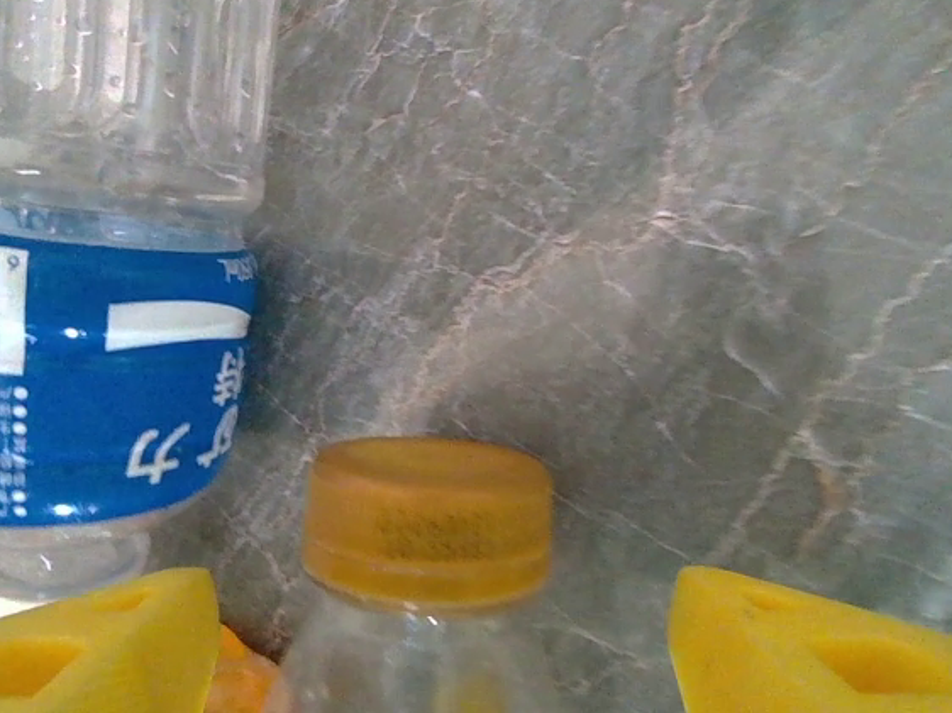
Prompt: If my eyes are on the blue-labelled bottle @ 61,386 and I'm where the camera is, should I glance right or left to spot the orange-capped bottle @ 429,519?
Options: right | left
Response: right

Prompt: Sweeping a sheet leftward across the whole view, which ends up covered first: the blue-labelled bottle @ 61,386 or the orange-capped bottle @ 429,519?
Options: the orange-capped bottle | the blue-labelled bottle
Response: the orange-capped bottle

